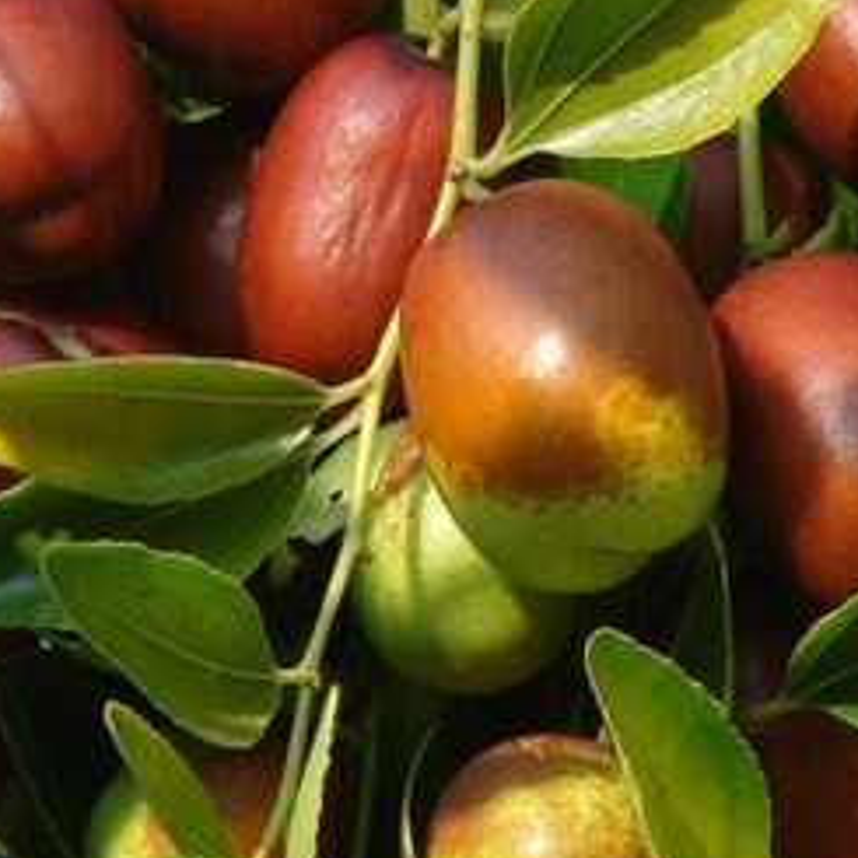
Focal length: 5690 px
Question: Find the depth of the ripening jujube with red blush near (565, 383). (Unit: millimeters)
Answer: 381

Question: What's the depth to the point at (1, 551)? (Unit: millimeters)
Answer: 401

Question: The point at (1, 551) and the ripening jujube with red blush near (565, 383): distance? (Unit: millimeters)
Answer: 46

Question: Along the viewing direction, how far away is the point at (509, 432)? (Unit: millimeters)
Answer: 384

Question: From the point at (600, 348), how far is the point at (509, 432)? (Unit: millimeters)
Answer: 8

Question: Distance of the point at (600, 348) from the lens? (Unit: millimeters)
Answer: 383

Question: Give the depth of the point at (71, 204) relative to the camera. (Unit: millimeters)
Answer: 409

